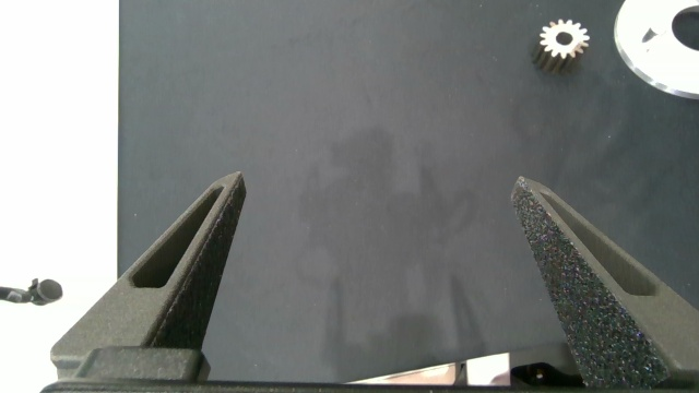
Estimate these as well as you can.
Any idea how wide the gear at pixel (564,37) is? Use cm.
3.7 cm.
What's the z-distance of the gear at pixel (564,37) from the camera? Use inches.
12.9 in.
